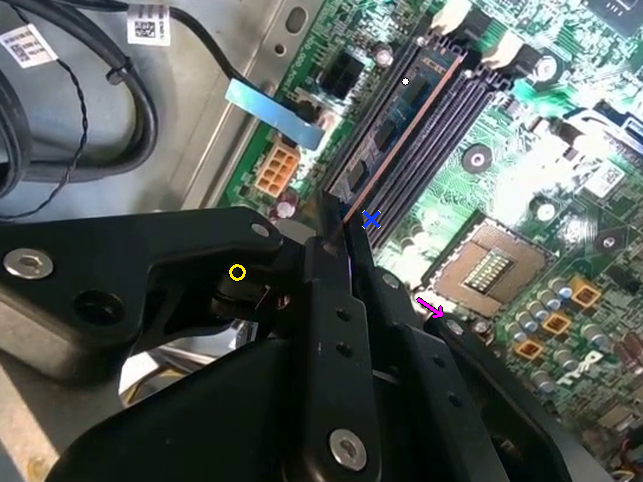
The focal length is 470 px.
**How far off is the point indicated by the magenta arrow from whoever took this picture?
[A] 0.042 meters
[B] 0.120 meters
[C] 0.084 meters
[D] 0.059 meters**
[B] 0.120 meters

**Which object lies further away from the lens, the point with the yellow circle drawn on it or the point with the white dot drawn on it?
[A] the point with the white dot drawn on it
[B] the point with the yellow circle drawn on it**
[A] the point with the white dot drawn on it

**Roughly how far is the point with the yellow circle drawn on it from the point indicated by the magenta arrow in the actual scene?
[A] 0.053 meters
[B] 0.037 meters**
[A] 0.053 meters

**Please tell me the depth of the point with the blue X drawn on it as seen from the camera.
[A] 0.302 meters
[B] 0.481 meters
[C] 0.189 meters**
[C] 0.189 meters

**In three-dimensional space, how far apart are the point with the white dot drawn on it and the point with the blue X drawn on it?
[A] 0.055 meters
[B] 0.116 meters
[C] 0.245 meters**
[A] 0.055 meters

